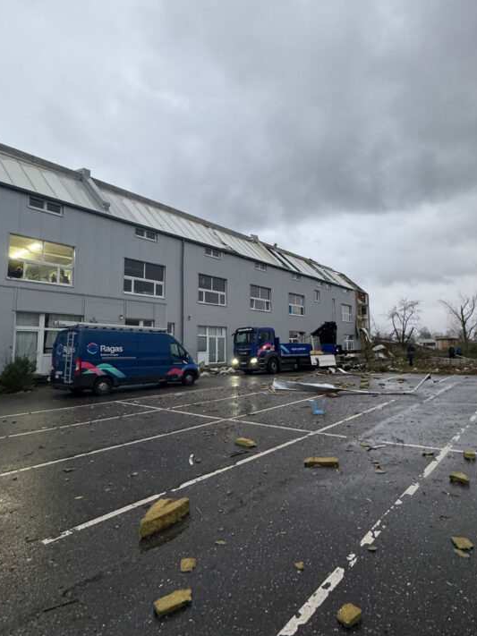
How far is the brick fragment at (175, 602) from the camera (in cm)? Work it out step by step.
Edge pixels: (153, 612), (192, 594)
Physical size ≈ 29.3 cm
Apparent size = √((192 − 153)² + (612 − 594)²) = 43 px
Focal length ≈ 360 px
Depth = focal length × physical size ÷ apparent size = 360 × 29.3 ÷ 43 = 245.3 cm
